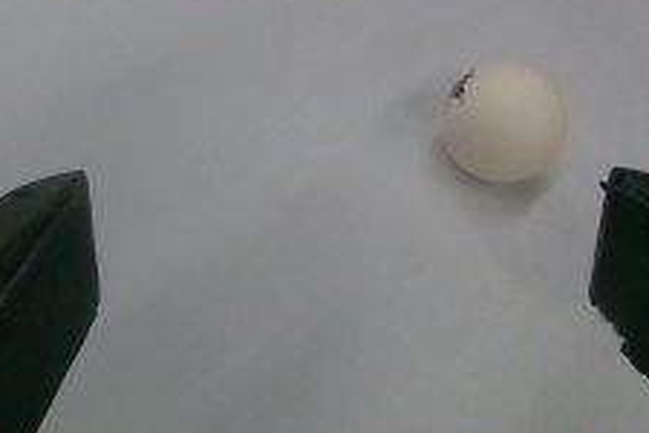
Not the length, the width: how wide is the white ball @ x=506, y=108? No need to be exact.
4 cm
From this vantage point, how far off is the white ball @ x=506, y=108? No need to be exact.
19 cm
